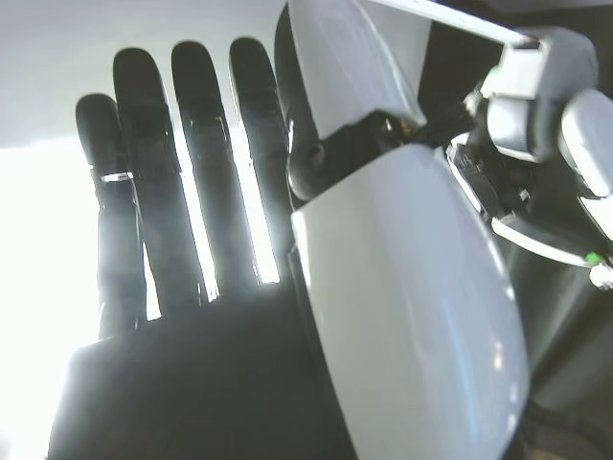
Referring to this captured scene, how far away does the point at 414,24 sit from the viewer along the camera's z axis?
1.684 feet

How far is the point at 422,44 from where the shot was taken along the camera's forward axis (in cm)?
53.7

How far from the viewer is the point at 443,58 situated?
572mm

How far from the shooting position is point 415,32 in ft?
1.701

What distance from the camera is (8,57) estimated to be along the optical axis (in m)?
0.264
